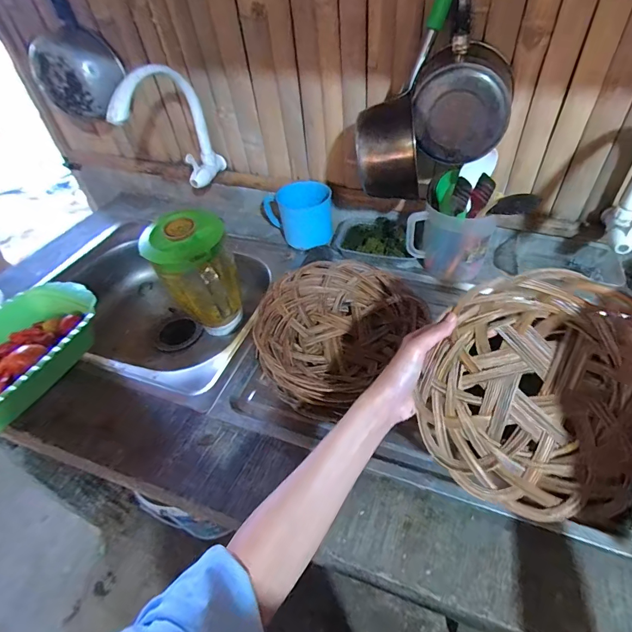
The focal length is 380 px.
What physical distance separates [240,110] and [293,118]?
119 mm

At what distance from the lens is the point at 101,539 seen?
1348 mm

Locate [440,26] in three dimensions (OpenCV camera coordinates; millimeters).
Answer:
(174, -404, 477)

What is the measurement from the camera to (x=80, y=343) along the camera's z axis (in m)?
0.629

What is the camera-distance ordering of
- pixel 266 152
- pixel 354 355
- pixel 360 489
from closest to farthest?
pixel 360 489 < pixel 354 355 < pixel 266 152

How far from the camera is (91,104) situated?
808 millimetres

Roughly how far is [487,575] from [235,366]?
42.1 cm

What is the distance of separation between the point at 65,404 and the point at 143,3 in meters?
0.712

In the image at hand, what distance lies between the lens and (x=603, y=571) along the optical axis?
0.405m

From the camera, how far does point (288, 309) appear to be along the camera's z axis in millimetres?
575

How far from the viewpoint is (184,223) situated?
2.204 feet

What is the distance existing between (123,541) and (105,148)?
1202 millimetres

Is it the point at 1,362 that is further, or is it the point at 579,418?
the point at 1,362

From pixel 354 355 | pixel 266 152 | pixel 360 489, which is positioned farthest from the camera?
pixel 266 152

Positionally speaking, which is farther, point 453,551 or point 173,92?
point 173,92

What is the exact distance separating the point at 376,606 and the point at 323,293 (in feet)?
3.463

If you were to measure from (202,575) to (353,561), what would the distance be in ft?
0.618

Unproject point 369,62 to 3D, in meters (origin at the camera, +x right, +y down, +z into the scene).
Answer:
(0.091, -0.431, 0.596)

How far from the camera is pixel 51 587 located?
132.4 cm

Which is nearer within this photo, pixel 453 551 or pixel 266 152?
pixel 453 551

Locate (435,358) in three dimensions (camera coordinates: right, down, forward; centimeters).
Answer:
(12.5, 4.2, 39.1)

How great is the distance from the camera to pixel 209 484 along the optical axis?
0.519 metres

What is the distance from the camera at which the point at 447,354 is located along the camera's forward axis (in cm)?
39.4
